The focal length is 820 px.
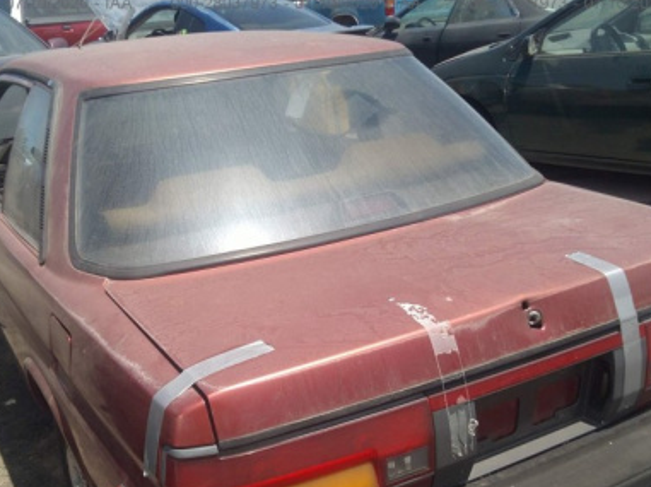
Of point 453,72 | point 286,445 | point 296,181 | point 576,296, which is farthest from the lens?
point 453,72

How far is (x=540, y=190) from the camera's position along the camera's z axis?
2.84m

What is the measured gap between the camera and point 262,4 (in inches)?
391

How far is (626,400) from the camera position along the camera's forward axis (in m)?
2.13

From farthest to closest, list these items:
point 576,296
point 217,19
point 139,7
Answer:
1. point 139,7
2. point 217,19
3. point 576,296

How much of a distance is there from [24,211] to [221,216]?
2.84ft

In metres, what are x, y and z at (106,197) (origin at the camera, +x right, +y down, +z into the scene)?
(-0.63, -0.13, 2.38)

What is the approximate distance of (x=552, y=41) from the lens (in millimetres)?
6458

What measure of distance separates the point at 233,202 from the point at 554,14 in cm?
478

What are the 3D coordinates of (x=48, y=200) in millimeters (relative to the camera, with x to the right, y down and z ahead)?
(-834, -128, 2467)

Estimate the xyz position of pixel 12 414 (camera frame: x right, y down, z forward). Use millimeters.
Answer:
(-1451, 792, 3727)

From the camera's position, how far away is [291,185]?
8.08 feet

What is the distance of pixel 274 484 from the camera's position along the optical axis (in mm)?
1696

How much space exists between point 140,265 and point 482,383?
0.96 metres

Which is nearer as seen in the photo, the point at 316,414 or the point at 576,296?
the point at 316,414

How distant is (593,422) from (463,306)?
543 millimetres

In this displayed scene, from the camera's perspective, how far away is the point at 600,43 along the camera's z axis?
6.19 meters

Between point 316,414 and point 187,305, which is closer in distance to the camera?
point 316,414

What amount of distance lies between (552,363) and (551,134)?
4.68 meters

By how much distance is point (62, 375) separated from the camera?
7.46 feet

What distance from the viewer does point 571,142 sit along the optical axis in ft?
20.6

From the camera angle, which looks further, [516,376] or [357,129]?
[357,129]

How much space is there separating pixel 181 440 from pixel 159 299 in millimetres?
510
